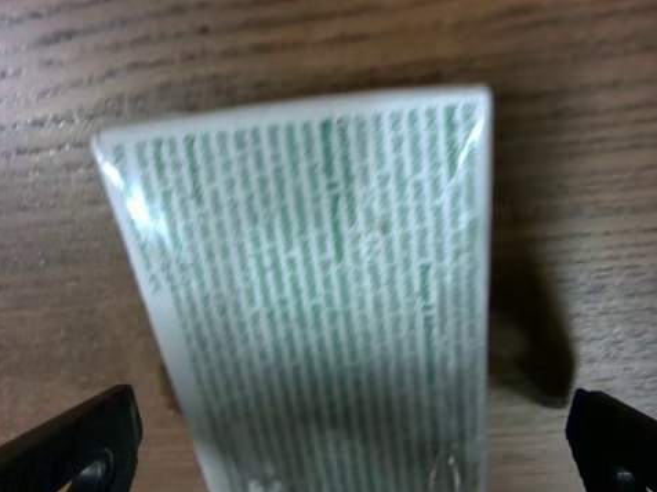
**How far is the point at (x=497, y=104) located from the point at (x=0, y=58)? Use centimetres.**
9cm

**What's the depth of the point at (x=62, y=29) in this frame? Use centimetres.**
8cm

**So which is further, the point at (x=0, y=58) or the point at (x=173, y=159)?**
the point at (x=0, y=58)

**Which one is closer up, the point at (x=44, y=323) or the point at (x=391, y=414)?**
the point at (x=391, y=414)

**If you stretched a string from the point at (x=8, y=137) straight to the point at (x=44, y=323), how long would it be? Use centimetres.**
4cm

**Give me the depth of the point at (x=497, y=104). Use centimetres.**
8cm

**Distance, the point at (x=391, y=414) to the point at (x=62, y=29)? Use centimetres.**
8cm

